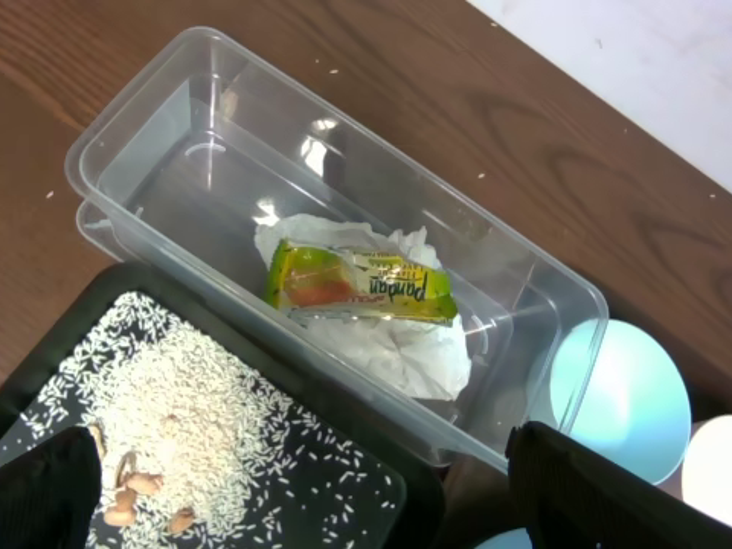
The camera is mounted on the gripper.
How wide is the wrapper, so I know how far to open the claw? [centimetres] around 4.8 centimeters
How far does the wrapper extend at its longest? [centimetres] around 13.3 centimeters
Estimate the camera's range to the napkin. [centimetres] around 36.0 centimeters
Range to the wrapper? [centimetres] around 35.0 centimeters
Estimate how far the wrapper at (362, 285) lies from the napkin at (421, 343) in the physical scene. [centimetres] around 6.2 centimeters
